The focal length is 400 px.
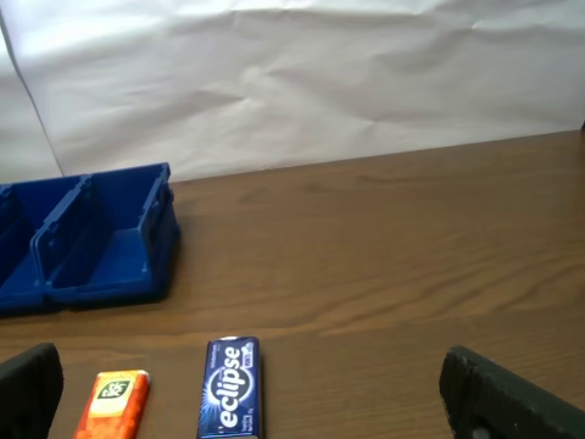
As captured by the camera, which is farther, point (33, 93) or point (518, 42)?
point (518, 42)

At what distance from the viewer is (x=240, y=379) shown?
26.6 cm

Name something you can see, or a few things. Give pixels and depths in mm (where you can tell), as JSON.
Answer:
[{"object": "orange box", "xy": [115, 403], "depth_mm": 262}, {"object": "blue pack", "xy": [230, 389], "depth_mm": 260}, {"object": "tray", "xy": [27, 238]}]

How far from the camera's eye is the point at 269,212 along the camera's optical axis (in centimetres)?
50.9

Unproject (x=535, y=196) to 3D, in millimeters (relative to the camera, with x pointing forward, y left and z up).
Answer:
(495, -283, 26)

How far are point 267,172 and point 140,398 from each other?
1.335ft

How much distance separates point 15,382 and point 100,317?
1.045 feet

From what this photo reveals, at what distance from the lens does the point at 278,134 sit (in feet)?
1.964

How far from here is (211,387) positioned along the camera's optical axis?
0.263 metres

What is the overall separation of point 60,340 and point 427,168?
50.0cm

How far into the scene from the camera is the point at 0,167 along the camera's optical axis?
56.5 cm

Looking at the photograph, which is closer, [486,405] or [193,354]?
[486,405]

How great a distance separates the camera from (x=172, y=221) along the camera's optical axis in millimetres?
447

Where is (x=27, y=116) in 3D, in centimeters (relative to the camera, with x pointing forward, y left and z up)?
(53.3, 37.6, 14.7)

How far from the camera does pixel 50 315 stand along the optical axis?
365 mm

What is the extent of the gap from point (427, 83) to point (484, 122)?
11.7 centimetres

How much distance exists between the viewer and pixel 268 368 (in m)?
0.301

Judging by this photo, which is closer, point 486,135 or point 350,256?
point 350,256
